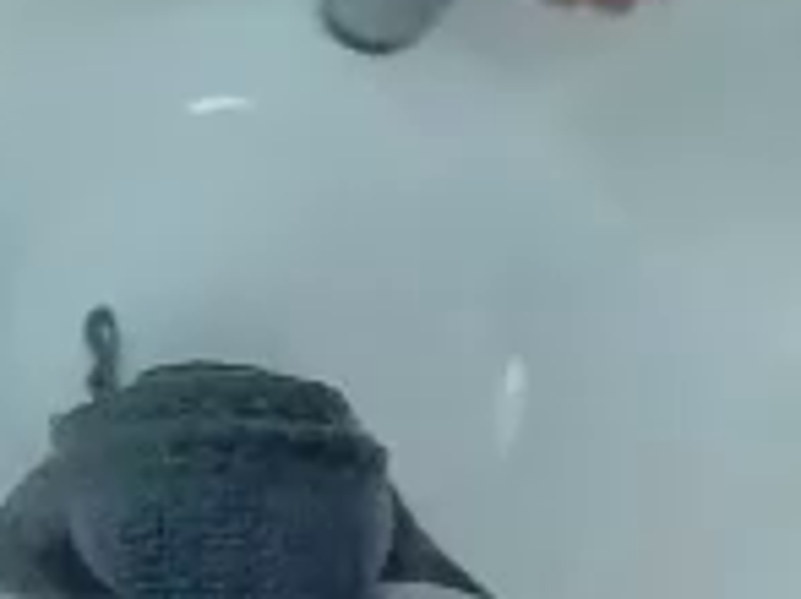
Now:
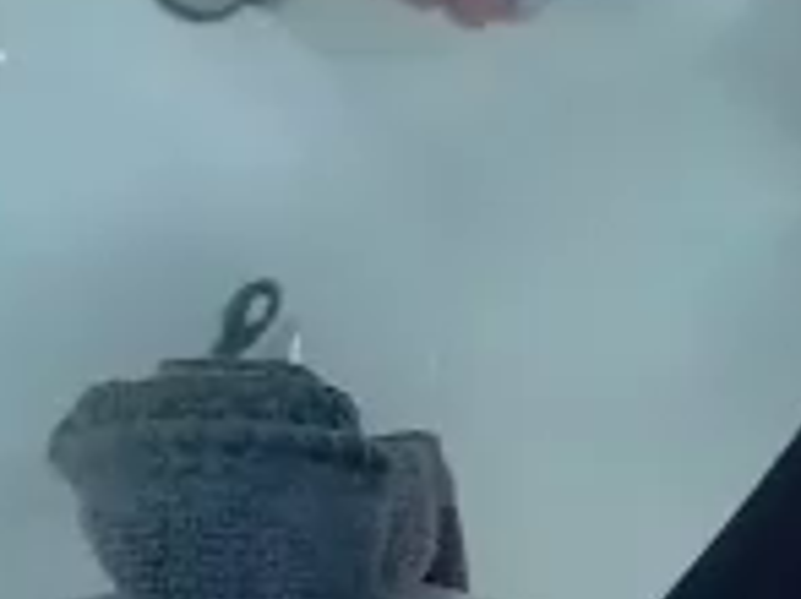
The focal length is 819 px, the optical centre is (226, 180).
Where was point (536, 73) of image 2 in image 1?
[721, 80]
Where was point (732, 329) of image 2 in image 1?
out of view
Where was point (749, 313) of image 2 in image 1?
out of view
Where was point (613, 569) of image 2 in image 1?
out of view
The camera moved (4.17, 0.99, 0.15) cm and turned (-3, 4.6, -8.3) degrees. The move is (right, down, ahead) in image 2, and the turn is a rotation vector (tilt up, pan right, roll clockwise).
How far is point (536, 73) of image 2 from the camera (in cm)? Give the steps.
Match in image 1: (721, 80)
Lens distortion: too large to triangulate
Depth ≈ 23.1 cm
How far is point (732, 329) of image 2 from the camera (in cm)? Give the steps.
Match in image 1: out of view, so can't triangulate
Depth ≈ 19.6 cm
